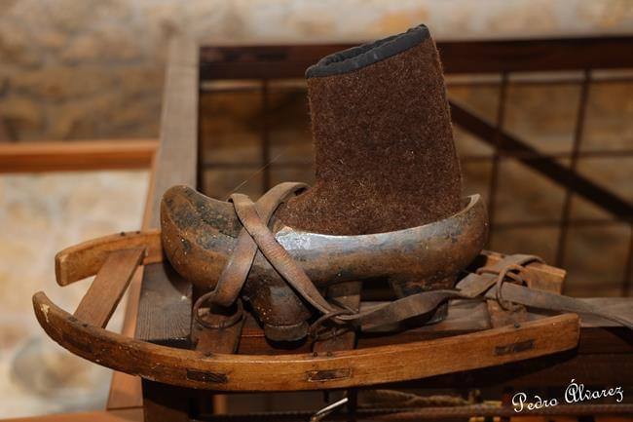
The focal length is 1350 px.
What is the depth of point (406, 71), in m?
1.234
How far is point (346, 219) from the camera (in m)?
1.283
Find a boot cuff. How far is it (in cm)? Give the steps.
Pixel: (367, 54)
Opposite edges: (306, 75), (428, 32)
Size in pixels = √((428 - 306)² + (75 - 32)²) = 129 px
True size ≈ 11.9 cm
Depth = focal length × true size / size in pixels = 1350 × 11.9 / 129 = 124.5 cm
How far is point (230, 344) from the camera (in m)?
1.282
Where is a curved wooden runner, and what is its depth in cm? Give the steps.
Pixel: (306, 363)
Opposite edges: (64, 347), (575, 343)
Size in pixels = √((575 - 64)² + (347 - 343)²) = 511 px
True size ≈ 47.8 cm
Depth = focal length × true size / size in pixels = 1350 × 47.8 / 511 = 126.3 cm
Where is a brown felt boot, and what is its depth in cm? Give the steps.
Pixel: (378, 140)
Opposite edges: (358, 234), (409, 29)
Size in pixels = √((409 - 358)² + (234 - 29)²) = 211 px
True size ≈ 19.7 cm
Depth = focal length × true size / size in pixels = 1350 × 19.7 / 211 = 126.0 cm
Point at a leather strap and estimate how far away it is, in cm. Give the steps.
Pixel: (247, 248)
Opposite edges: (216, 304), (285, 182)
Size in pixels = √((285 - 216)² + (304 - 182)²) = 140 px
True size ≈ 13.1 cm
Depth = focal length × true size / size in pixels = 1350 × 13.1 / 140 = 126.3 cm
